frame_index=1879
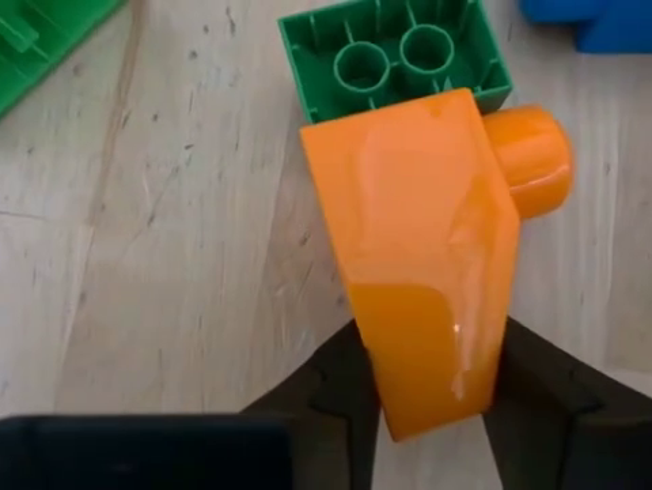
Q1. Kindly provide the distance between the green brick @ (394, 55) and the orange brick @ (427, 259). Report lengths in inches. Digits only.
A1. 2.2

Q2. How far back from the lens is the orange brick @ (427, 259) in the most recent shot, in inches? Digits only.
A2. 3.1

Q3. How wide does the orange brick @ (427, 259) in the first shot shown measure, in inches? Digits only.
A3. 1.3

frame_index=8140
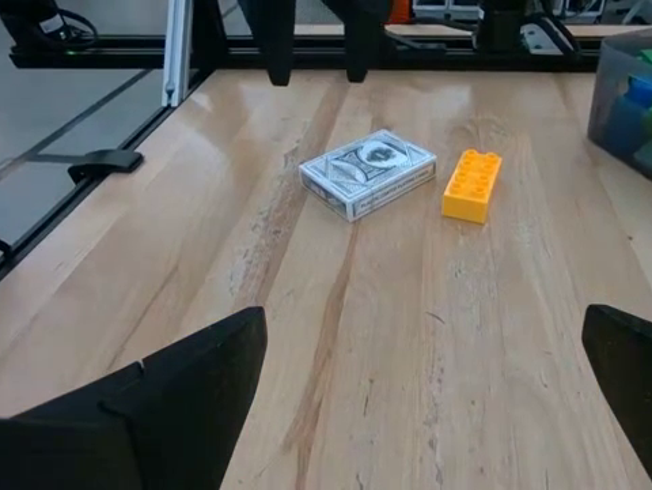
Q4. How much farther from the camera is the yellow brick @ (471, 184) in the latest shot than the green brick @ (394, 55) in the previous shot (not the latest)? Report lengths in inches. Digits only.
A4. 8.5

